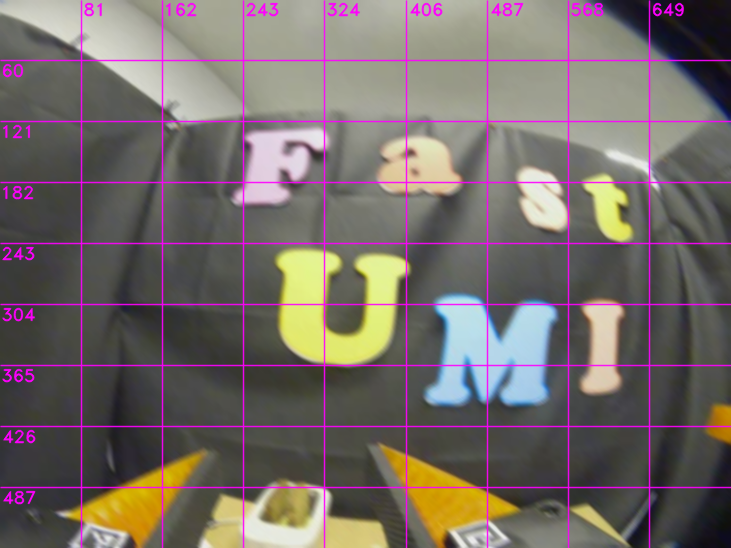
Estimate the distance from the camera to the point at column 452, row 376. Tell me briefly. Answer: The point at column 452, row 376 sits about 45.2 cm away.
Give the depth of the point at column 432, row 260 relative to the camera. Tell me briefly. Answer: Estimated at 50.2 cm.
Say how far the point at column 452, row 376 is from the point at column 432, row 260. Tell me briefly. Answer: The distance is about 19.8 cm.
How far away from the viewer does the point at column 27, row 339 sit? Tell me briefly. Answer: The depth is 28.1 cm.
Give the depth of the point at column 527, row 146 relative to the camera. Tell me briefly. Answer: Close to 56.0 cm.
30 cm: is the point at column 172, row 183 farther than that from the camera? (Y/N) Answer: Y
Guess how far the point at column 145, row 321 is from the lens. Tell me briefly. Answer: Close to 47.0 cm.
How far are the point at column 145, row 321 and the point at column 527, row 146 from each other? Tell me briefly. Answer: It's about 81.1 cm.
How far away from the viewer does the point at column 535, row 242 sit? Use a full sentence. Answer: The camera is 51.1 cm from the point at column 535, row 242.
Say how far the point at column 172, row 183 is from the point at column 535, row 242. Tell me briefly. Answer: About 66.6 cm, straight-line.
